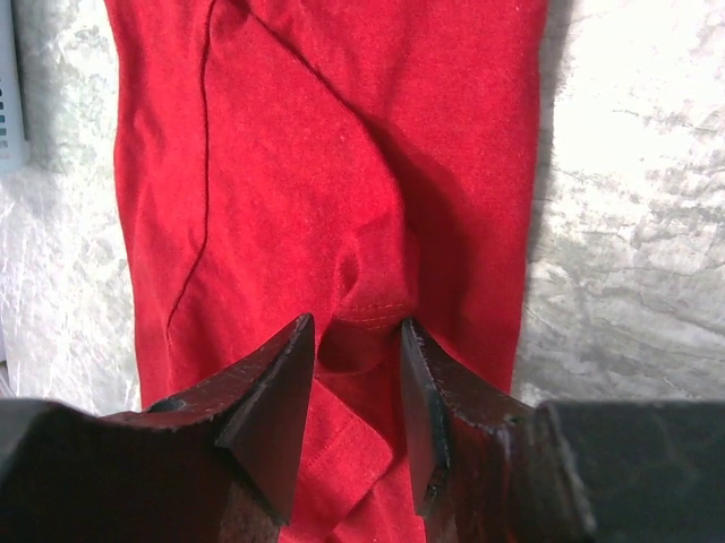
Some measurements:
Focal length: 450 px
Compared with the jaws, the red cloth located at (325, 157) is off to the left.
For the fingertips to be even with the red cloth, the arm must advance 2.3 inches.
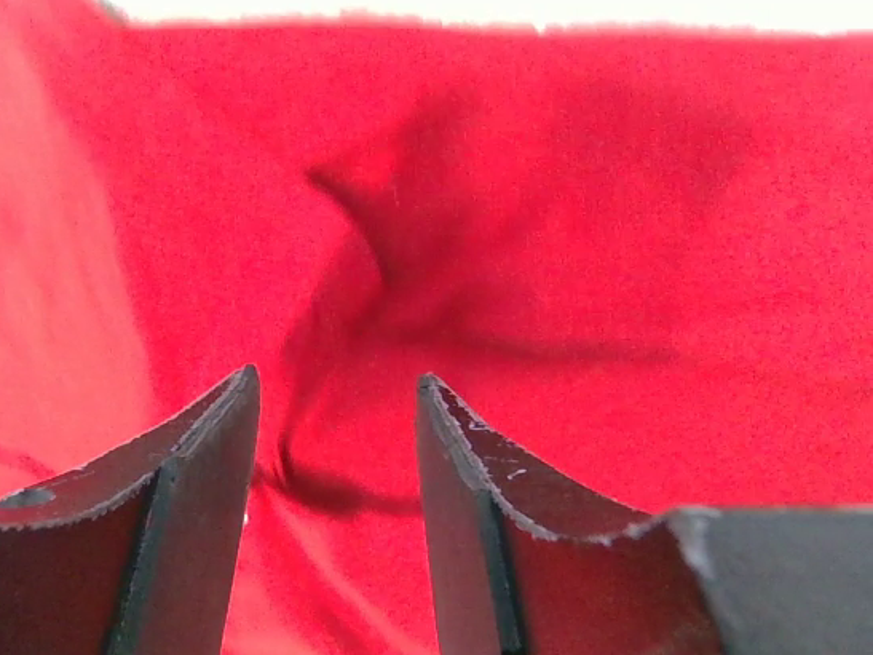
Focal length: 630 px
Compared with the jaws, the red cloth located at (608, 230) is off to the right.
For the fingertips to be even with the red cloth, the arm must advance 1.9 inches.
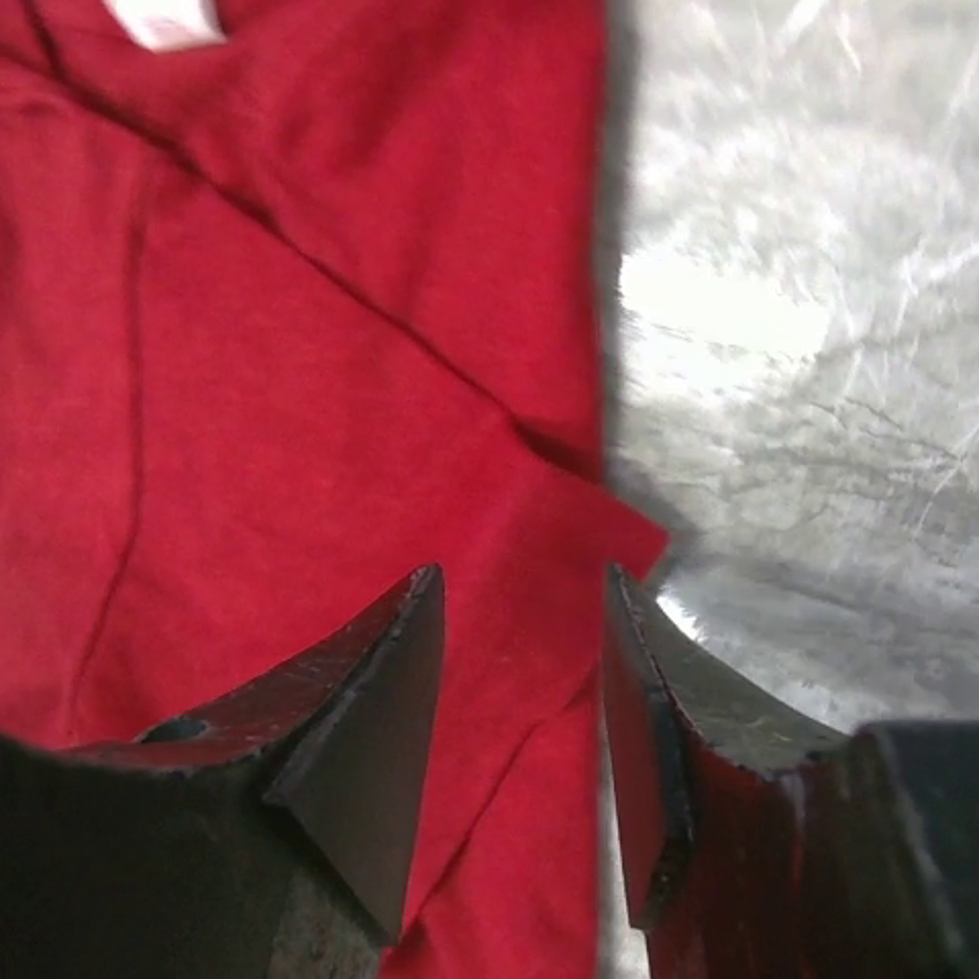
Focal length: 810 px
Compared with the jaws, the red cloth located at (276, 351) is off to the left.
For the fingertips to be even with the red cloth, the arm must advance 3.1 inches.
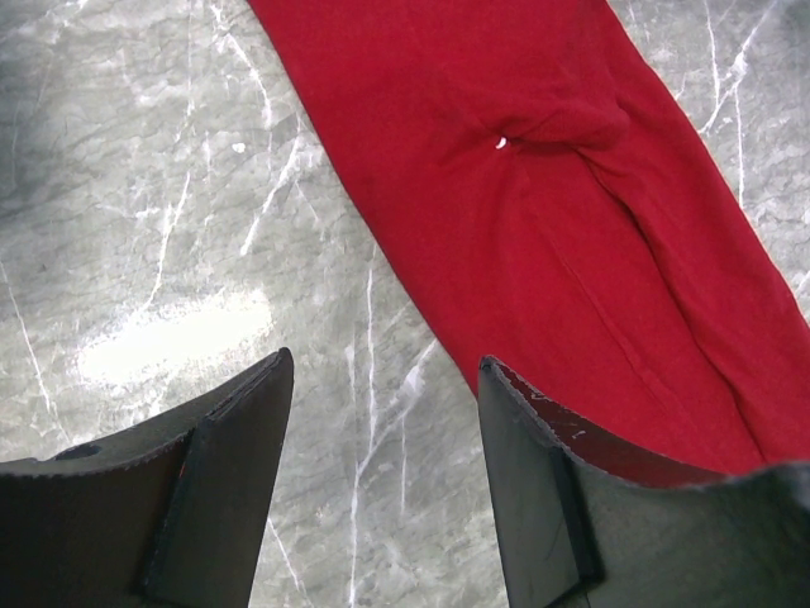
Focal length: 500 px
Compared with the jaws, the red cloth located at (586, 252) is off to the right.
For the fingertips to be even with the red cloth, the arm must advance 6.7 inches.
